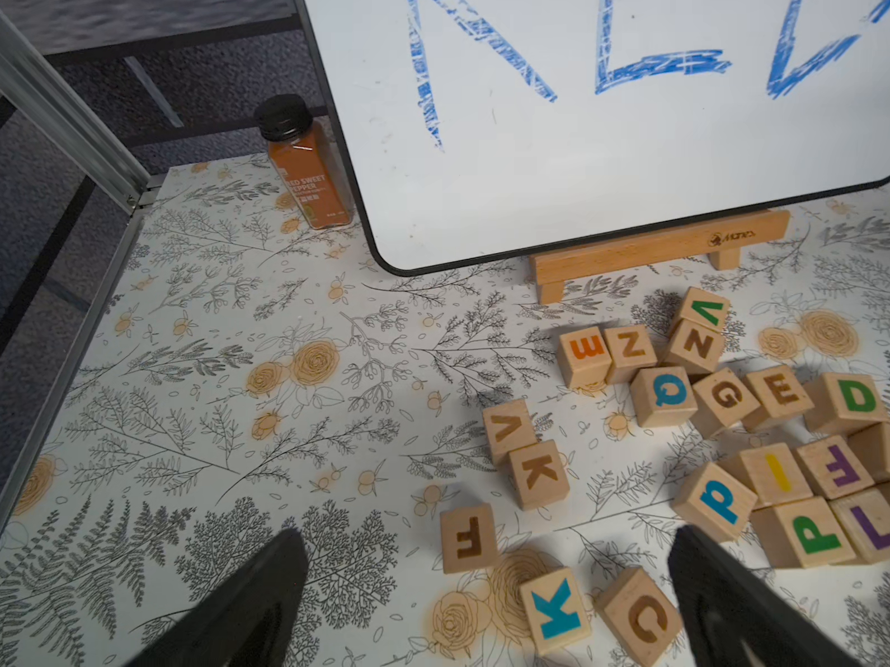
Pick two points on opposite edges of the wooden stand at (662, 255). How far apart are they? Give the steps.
Actual size ≈ 19.0 cm
Opposite edges: (535, 280), (785, 231)
Size in the image = √((785 − 535)² + (280 − 231)²) = 255 px
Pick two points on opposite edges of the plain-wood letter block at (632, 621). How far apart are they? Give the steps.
Actual size ≈ 3.2 cm
Opposite edges: (615, 636), (664, 595)
Size in the image = √((664 − 615)² + (636 − 595)²) = 64 px
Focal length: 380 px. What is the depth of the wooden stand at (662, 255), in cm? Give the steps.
Distance from the camera = focal length × actual size ÷ size in the image = 380 × 19.0 ÷ 255 = 28.3 cm
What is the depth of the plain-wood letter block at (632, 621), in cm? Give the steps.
Distance from the camera = focal length × actual size ÷ size in the image = 380 × 3.2 ÷ 64 = 19.0 cm
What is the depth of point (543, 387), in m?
0.287
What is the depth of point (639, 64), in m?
0.232
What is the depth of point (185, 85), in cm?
41.6
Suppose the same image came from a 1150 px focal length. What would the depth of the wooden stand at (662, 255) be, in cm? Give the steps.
Distance from the camera = focal length × actual size ÷ size in the image = 1150 × 19.0 ÷ 255 = 85.7 cm
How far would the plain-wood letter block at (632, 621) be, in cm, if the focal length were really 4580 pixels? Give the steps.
Distance from the camera = focal length × actual size ÷ size in the image = 4580 × 3.2 ÷ 64 = 229.0 cm
